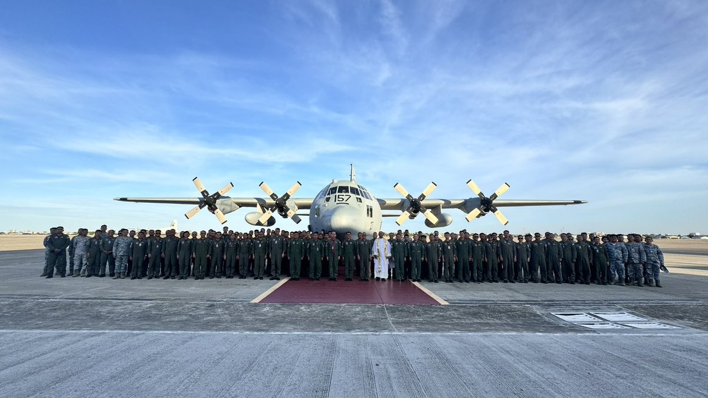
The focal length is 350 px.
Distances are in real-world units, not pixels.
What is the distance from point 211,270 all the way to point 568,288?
41.4ft

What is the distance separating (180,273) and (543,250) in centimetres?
1369

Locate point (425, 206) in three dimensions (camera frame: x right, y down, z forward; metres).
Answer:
(4.70, 0.46, 23.17)

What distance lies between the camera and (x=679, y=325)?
6.80m

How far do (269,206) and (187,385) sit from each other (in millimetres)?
20038

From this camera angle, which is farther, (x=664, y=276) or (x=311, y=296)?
(x=664, y=276)

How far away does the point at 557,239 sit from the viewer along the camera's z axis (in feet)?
46.3

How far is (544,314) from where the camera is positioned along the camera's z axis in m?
7.68

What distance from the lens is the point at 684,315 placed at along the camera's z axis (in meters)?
7.70

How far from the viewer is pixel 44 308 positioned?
25.2ft

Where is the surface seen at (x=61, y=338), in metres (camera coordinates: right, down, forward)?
(-4.54, 2.16, 5.47)

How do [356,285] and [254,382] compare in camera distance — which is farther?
[356,285]

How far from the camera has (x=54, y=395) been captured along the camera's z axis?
3.47 metres

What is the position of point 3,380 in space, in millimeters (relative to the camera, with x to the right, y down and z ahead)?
(-3823, 1974, 3852)

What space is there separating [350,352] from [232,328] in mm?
2464

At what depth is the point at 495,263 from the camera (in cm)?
1321

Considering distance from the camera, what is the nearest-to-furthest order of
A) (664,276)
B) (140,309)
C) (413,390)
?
1. (413,390)
2. (140,309)
3. (664,276)

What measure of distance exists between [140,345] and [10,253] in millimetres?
30904

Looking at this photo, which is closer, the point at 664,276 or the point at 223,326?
the point at 223,326

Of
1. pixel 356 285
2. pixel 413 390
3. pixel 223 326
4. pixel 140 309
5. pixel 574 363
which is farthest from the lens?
pixel 356 285

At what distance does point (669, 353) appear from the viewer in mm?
5000

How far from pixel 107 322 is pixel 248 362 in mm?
3864

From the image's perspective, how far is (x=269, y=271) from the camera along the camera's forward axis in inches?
586
